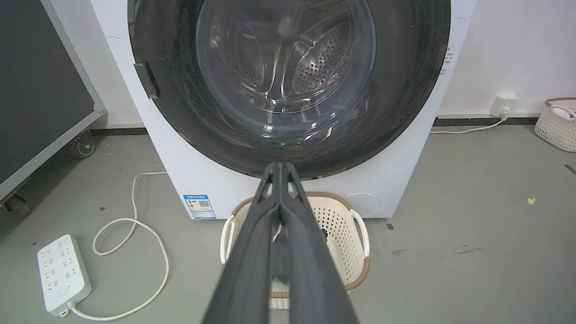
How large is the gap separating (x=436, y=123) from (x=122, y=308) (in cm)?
133.2

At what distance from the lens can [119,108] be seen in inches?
41.62

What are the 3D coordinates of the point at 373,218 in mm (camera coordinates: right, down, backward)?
(273, 191, -674)

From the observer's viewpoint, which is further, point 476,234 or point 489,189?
point 489,189

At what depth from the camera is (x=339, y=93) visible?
0.435 m

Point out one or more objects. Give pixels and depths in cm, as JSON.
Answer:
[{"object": "dark wheeled panel", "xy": [40, 90], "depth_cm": 76.0}, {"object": "washing machine", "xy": [193, 180], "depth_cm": 55.8}]

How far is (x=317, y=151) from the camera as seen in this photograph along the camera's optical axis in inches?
17.41

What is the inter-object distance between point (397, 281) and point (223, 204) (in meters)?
0.487

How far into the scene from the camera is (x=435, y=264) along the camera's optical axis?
555 millimetres

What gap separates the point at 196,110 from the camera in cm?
41.5

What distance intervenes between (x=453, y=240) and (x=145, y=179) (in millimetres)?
1078

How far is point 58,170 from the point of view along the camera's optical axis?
37.91 inches

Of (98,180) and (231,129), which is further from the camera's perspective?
(98,180)

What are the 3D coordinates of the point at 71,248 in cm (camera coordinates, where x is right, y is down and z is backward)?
(-63.0, 26.9, -61.8)

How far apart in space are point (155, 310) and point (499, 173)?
1.182 metres

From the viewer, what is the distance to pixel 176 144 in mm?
489

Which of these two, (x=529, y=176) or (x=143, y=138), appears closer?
(x=529, y=176)

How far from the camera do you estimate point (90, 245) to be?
0.652 meters
